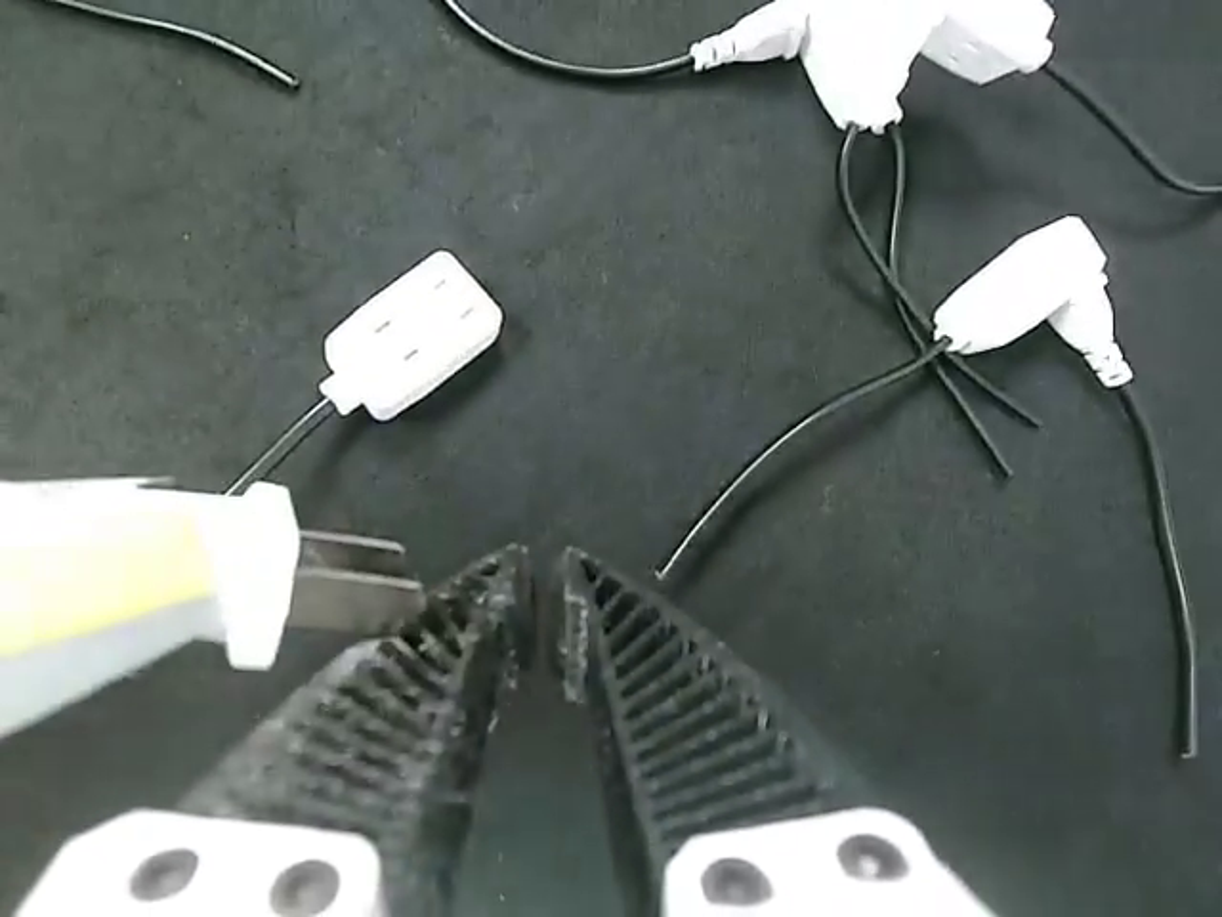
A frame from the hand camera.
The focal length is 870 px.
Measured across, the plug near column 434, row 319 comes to 3.3 centimeters.
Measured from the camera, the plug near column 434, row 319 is 26.3 centimeters away.
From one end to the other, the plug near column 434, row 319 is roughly 5.7 centimeters.
